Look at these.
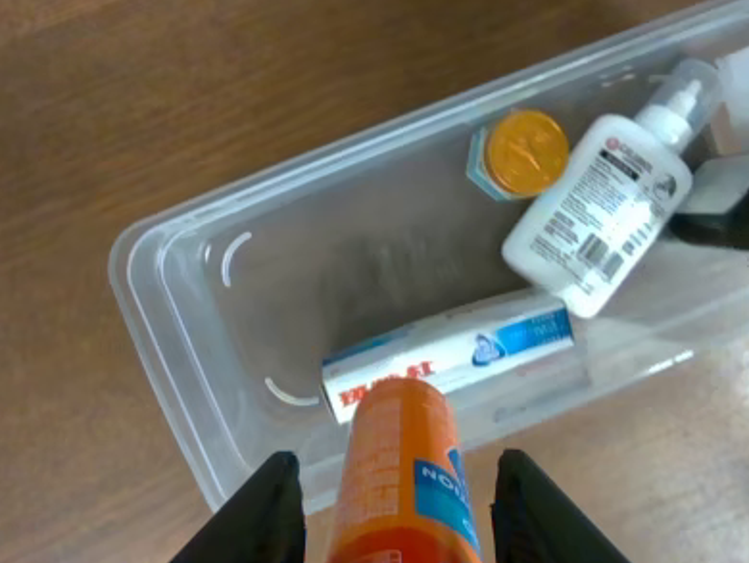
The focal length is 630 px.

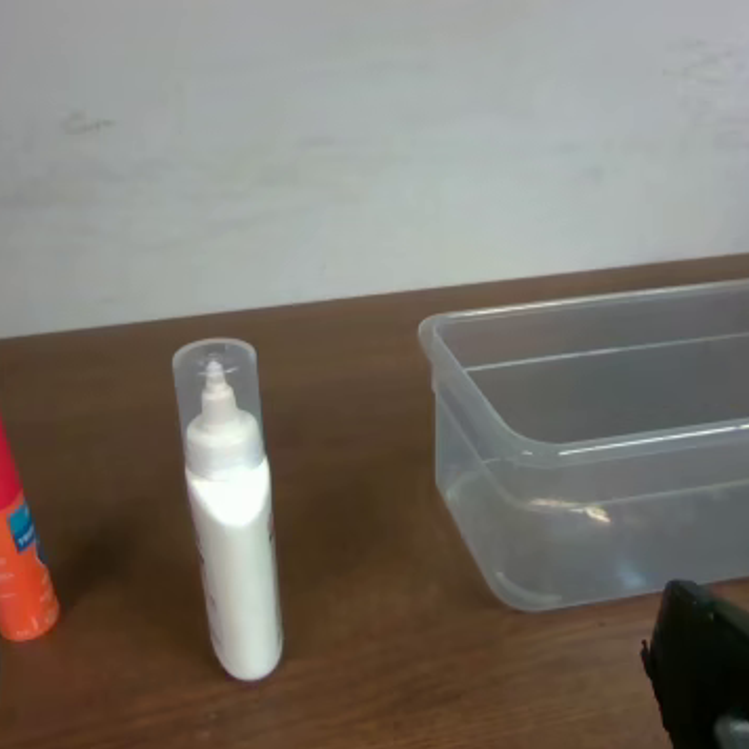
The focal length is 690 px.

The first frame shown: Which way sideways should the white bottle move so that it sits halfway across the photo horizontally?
left
